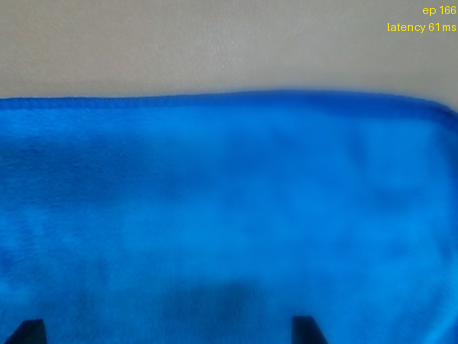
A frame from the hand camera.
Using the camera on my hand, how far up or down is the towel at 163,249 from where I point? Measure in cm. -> Up 2.4 cm.
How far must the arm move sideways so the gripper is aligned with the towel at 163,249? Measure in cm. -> Left 0.4 cm.
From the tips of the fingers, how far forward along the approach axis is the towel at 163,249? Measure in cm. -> 2.5 cm.
